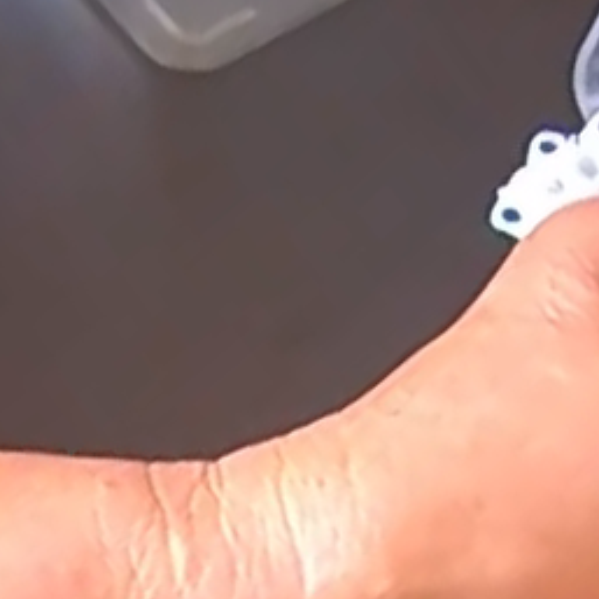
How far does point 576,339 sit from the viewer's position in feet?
0.694

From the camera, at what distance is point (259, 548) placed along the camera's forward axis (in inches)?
8.01

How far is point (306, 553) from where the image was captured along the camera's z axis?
0.661ft

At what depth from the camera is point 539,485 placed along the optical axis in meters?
0.199

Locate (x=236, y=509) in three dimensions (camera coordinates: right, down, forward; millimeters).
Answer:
(-9, 30, 208)

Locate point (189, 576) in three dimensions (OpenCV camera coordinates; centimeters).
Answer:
(-1.6, 4.0, 20.4)

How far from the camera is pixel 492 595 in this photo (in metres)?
0.197

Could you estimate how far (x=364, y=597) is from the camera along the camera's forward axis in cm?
19.7

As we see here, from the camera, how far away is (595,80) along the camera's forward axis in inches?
13.49

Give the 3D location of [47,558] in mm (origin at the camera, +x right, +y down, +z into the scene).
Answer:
(-37, 38, 208)

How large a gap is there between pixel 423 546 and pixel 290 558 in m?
0.019

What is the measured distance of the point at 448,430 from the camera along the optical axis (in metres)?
0.205

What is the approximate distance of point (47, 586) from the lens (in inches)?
8.13

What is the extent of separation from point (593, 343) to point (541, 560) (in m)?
0.033
